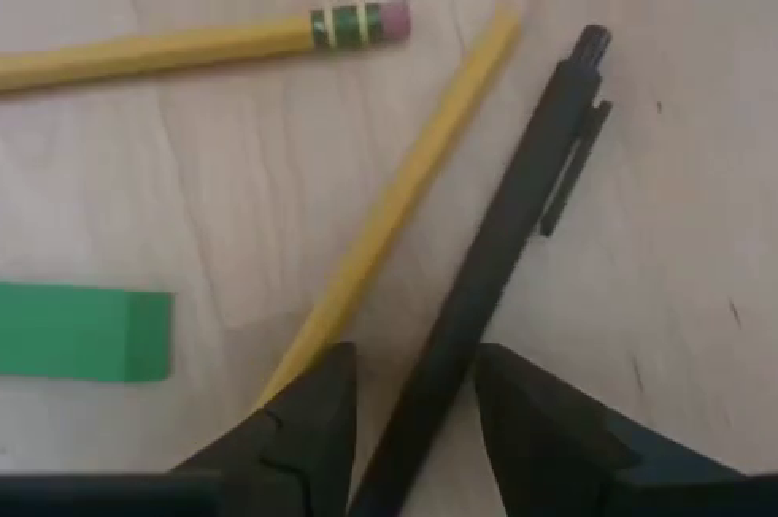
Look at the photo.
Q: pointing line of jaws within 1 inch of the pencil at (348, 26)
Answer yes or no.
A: no
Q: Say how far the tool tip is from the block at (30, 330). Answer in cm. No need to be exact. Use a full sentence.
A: Right now, the block at (30, 330) is 8 centimetres from the gripper tips.
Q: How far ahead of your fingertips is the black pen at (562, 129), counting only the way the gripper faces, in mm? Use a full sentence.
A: Looking down the gripper's axis, the fingertips are behind the black pen at (562, 129) by 10 millimetres.
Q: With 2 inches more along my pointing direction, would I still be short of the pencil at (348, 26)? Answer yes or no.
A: no
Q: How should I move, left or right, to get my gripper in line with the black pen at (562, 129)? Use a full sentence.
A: The lateral correction needed for the black pen at (562, 129) is to the right.
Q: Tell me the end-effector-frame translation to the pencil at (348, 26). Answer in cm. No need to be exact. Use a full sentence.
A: The fingertips will meet the pencil at (348, 26) after a gripper-frame move of 2 centimetres left, 7 centimetres up and 2 centimetres forward.
